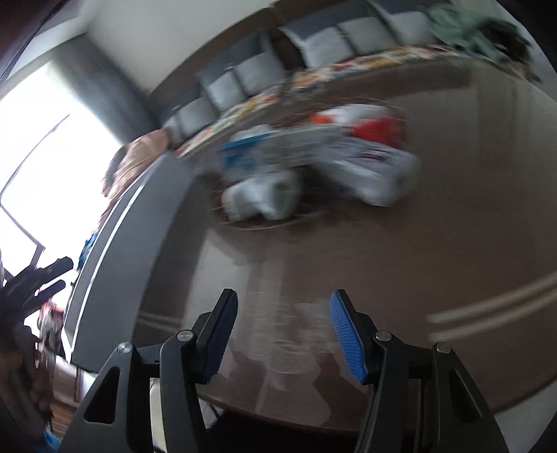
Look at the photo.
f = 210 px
Looking through the camera, the spot at [355, 257] is about 17.0 centimeters away.
Measured in 3D, the distance from the spot at [191, 91] to the spot at [374, 157] is 166.8 centimeters.
In the comparison between the spot at [191, 91] and the spot at [262, 342], the closer to the camera is the spot at [262, 342].
Of the spot at [197, 200] and the spot at [246, 234], the one farther from the camera is the spot at [197, 200].
